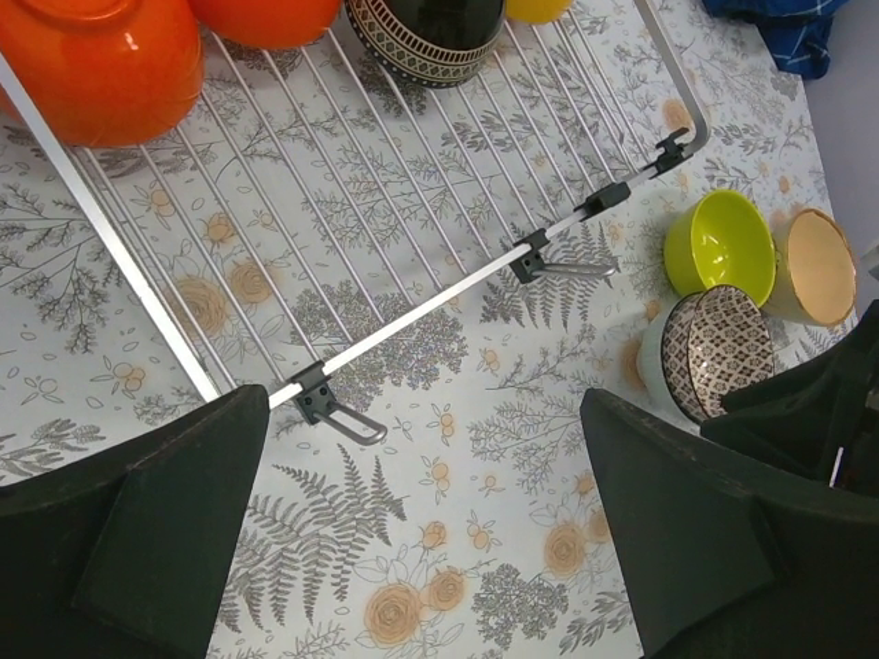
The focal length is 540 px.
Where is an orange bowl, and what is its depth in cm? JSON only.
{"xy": [257, 24], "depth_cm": 30.3}
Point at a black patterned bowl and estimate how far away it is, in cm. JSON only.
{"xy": [434, 44], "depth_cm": 33.4}
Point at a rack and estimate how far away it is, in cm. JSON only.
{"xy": [327, 199], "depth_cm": 37.4}
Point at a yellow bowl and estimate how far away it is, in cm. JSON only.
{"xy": [718, 243], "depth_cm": 52.3}
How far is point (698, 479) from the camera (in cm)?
8.5
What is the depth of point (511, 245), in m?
0.435
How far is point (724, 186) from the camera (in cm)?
56.2
